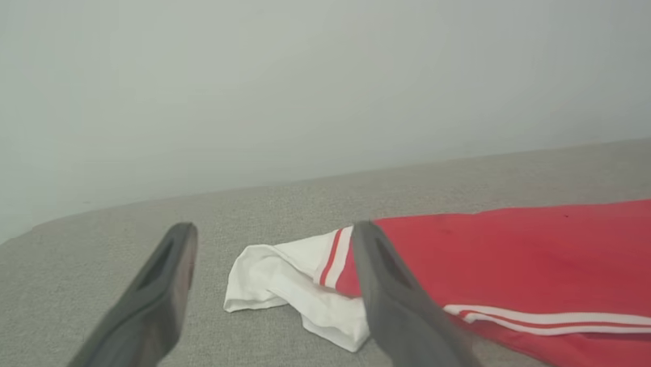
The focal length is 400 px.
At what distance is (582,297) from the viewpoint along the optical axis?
0.814ft

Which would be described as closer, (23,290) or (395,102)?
(23,290)

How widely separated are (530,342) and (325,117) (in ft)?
1.459

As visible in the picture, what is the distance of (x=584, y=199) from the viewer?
36.0cm

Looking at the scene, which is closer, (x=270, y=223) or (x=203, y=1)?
(x=270, y=223)

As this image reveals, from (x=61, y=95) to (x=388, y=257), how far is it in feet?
2.078

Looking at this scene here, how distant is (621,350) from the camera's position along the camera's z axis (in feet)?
0.683

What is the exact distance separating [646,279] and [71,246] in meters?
0.482

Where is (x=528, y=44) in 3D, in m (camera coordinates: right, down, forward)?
(0.287, -0.197, 0.594)

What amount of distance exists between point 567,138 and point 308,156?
0.416 m

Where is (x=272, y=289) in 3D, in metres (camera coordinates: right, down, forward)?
(-0.037, 0.073, 0.266)

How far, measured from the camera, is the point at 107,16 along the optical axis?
518mm

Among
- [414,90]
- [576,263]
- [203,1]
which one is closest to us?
[576,263]

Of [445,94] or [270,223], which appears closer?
[270,223]

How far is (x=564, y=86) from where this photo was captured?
2.057 ft

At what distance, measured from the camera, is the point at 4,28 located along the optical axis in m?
0.506

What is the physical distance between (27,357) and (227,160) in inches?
16.10

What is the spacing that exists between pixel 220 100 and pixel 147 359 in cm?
54.6

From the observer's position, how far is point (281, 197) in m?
0.431

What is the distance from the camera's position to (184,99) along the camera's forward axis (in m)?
0.575

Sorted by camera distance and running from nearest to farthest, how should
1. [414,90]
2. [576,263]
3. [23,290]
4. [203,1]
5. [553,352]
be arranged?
[553,352], [576,263], [23,290], [203,1], [414,90]

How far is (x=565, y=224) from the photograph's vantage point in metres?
0.302

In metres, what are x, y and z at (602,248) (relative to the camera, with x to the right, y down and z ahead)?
(0.186, 0.044, 0.276)
